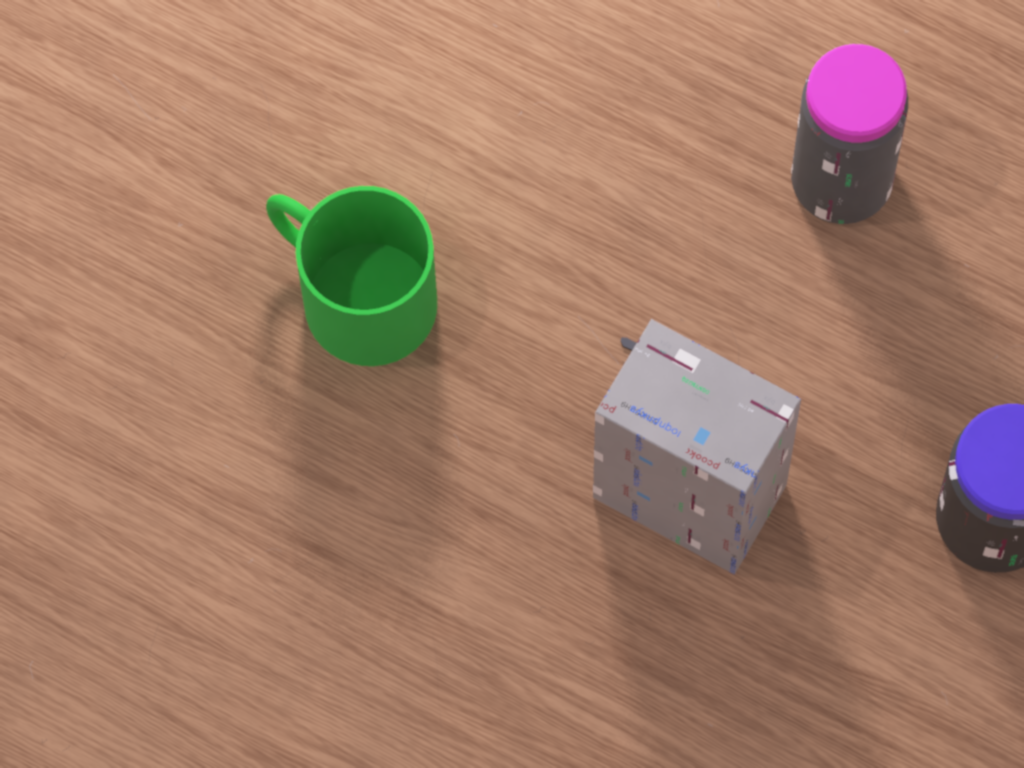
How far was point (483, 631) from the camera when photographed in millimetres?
2611

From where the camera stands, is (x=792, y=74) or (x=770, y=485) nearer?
(x=770, y=485)

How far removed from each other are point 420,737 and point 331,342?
25.6 cm

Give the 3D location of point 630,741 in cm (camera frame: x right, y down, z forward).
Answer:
(7.3, 21.9, 258.8)

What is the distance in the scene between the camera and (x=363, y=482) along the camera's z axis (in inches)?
104.07

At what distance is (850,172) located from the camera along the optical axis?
2607 mm

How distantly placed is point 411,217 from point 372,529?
196mm

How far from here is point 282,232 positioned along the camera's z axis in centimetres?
266.4

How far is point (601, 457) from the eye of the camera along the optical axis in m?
2.553

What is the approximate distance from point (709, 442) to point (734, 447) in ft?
0.049

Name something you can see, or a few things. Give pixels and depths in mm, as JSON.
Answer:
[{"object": "box", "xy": [693, 446], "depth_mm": 2473}, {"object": "mug", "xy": [362, 272], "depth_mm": 2685}]

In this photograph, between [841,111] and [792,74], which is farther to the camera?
[792,74]

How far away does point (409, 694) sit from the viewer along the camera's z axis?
259.9 centimetres

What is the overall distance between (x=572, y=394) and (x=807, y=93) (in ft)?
0.817

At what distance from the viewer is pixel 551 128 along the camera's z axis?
2720mm

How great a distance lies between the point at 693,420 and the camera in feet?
8.131

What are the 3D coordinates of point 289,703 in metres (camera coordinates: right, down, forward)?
(-0.137, 0.196, 2.598)
